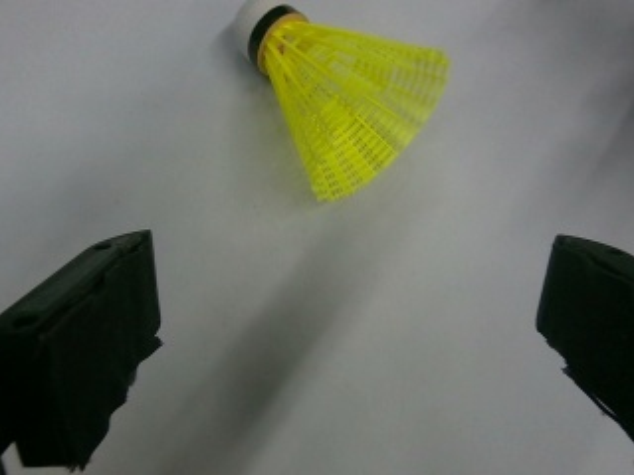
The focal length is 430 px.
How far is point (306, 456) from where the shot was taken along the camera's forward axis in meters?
0.158

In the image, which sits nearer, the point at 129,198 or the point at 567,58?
the point at 129,198

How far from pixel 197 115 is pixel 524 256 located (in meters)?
0.152

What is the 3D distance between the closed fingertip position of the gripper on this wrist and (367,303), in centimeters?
6.3

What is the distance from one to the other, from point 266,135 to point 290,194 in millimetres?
27

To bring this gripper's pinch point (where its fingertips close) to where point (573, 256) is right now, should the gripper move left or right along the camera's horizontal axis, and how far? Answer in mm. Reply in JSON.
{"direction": "right", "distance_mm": 41}

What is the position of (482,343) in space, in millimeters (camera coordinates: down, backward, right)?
(44, -180, 69)

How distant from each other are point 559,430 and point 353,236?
119mm

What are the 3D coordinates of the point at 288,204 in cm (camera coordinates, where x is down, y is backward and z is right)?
(-1.3, -17.3, -1.2)

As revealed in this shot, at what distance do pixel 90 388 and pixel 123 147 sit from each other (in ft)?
0.383

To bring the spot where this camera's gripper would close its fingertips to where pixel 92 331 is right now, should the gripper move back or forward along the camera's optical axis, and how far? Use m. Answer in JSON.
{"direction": "back", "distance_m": 0.042}

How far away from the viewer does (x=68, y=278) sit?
2.97 inches

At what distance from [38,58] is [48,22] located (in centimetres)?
1.6

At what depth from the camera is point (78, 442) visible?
0.067 metres

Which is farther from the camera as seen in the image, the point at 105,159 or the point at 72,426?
the point at 105,159

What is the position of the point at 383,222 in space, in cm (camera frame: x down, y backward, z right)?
(-0.6, -18.0, 2.8)

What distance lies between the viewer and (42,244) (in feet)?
0.499

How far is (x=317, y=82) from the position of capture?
0.519ft

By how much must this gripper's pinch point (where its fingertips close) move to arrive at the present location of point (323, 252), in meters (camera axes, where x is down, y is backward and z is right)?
(-0.002, -0.059, -0.005)

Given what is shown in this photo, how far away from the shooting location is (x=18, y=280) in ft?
0.487

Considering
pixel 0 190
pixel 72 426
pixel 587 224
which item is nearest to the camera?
pixel 72 426

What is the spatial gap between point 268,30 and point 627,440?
0.738 ft

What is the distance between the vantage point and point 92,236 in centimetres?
15.6

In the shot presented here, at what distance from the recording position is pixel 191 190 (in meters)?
0.166

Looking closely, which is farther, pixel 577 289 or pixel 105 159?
pixel 105 159

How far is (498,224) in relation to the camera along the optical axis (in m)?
0.191

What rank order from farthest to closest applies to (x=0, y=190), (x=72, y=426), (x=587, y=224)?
(x=587, y=224)
(x=0, y=190)
(x=72, y=426)
